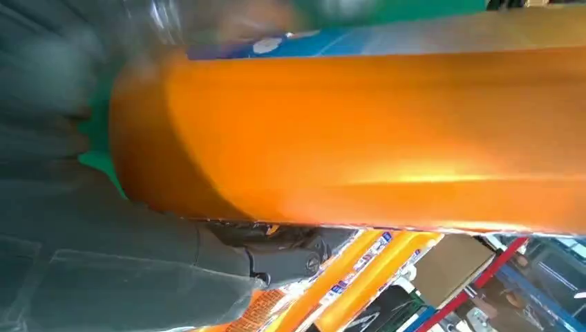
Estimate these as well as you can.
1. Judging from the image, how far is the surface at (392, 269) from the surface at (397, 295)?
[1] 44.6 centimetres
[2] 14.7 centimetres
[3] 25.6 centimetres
[1] 44.6 centimetres
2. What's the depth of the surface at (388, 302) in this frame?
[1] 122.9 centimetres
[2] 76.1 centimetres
[2] 76.1 centimetres
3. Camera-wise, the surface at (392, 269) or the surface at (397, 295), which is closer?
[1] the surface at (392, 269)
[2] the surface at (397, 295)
[1] the surface at (392, 269)
